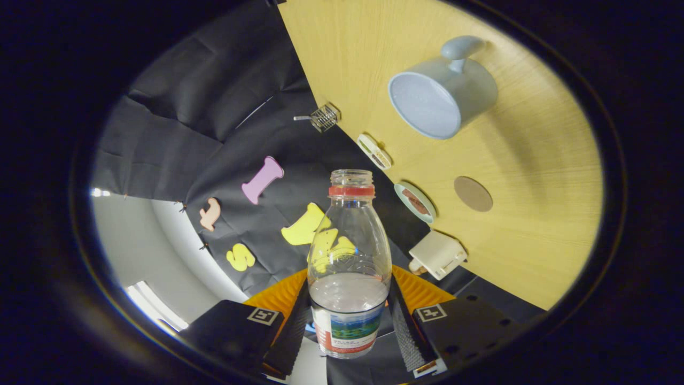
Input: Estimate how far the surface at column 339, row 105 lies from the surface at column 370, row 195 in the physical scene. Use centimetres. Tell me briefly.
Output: 51.6 cm or so.
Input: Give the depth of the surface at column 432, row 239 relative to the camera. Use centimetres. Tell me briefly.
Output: 59.9 cm from the camera.
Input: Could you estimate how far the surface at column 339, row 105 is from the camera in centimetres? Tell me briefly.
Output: About 48.9 cm.
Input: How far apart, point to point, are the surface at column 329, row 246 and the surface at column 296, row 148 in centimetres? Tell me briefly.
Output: 83.0 cm
